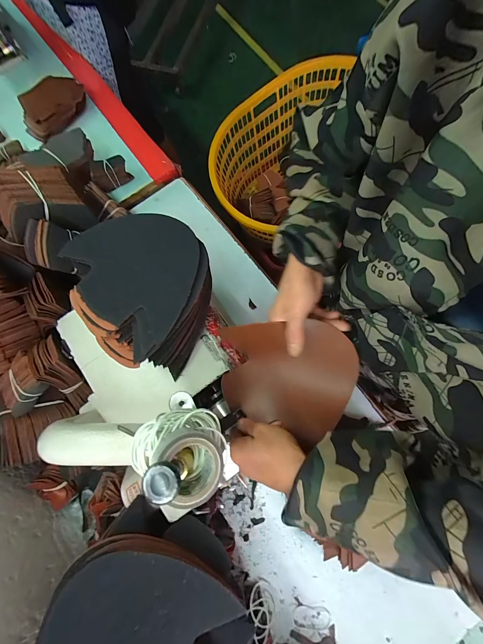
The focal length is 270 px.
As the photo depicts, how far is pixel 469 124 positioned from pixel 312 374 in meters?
0.278

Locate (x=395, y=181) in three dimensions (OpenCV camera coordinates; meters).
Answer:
(0.153, -0.139, 0.269)

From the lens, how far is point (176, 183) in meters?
0.638

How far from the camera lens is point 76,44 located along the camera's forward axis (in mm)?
669

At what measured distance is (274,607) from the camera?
0.450 m

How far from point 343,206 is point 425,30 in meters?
0.163

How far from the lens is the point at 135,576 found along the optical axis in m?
0.299

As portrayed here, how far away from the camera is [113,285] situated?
15.13 inches

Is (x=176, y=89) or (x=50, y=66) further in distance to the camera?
(x=176, y=89)

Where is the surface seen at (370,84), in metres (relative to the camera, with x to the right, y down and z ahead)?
(0.102, -0.187, 0.214)

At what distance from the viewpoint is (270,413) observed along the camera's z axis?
0.365 meters

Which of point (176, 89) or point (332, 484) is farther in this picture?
point (176, 89)

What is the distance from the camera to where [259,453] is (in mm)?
297

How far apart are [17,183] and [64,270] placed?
145 mm

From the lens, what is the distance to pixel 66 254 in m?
0.394

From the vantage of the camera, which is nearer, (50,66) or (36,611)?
(36,611)

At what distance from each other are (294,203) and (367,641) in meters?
0.688

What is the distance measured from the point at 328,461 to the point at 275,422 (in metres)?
0.095

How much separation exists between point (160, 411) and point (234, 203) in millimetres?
854

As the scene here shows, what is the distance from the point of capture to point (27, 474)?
1.433 ft

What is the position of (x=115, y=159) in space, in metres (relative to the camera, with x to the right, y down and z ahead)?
(-0.266, -0.343, 0.572)

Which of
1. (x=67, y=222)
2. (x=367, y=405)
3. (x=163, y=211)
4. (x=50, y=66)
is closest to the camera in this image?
(x=67, y=222)

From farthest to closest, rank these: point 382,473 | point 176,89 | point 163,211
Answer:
point 176,89
point 163,211
point 382,473
